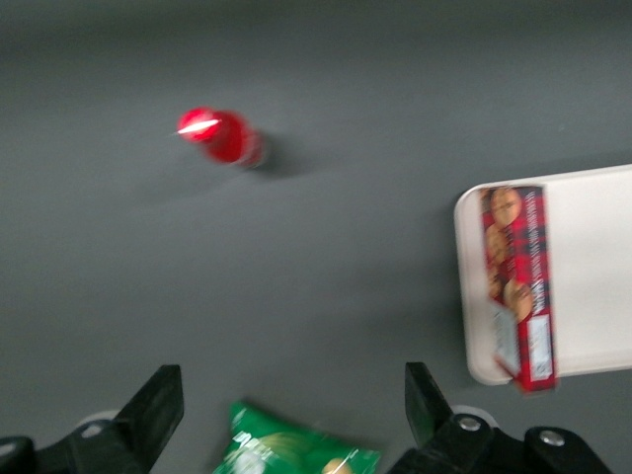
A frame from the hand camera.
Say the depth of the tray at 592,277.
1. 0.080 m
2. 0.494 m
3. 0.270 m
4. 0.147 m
2. 0.494 m

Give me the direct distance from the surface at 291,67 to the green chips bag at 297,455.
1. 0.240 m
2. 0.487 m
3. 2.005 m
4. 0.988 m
2. 0.487 m

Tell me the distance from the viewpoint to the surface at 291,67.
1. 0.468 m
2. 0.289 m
1. 0.468 m

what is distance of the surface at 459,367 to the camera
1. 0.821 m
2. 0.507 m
2. 0.507 m

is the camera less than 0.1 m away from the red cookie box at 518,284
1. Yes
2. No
2. No

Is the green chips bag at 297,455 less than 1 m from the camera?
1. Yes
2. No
1. Yes

